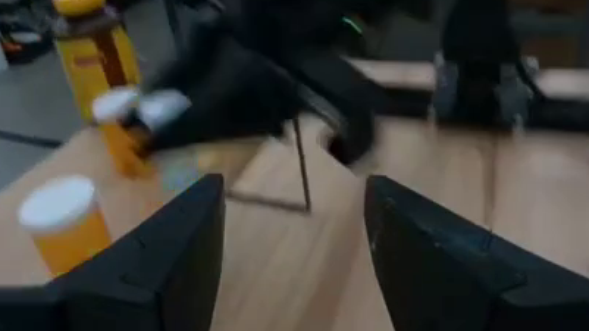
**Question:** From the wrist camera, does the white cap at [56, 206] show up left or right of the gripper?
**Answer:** left

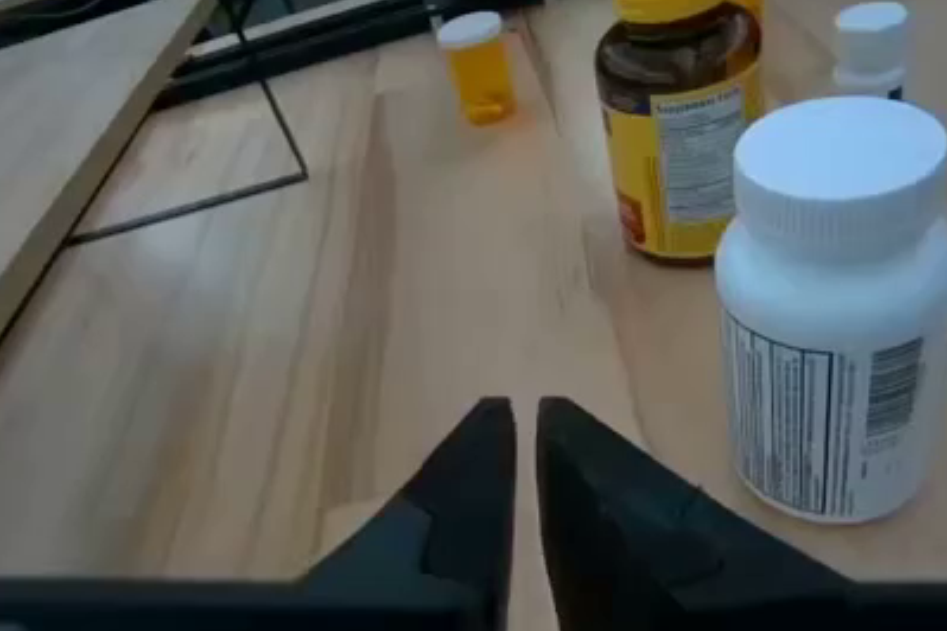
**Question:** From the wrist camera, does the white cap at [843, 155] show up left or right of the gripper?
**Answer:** right

